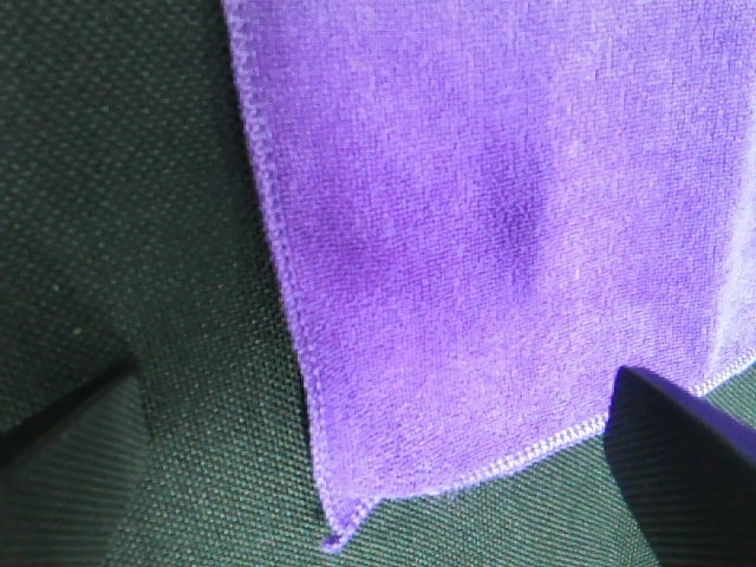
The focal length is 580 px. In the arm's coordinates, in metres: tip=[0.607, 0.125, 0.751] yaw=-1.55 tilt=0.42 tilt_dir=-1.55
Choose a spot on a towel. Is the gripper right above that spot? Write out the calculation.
Towel: pixel (508, 188)
Spot straight below the gripper: (344, 369)
Error right in the image ≈ 0.042 m
Error up in the image ≈ 0.039 m
Image right, in the arm's axes = (cos(yaw), sin(yaw)) = (cos(-1.55), sin(-1.55)) = (0.021, -1.000)
Image up, in the arm's axes = (-sin(yaw), cos(yaw)) = (1.000, 0.021)
Move = error right × image right + error up × image up = 0.042 × (0.021, -1.000) + 0.039 × (1.000, 0.021) = (0.040, -0.041) m
Target = tip + move = (0.607, 0.125) + (0.040, -0.041) = (0.647, 0.084) m
Length of the move = √(0.040² + (-0.041)²) = 0.057 m
Lined up (within 0.02 m)? 0.057 ≥ 0.02, so no
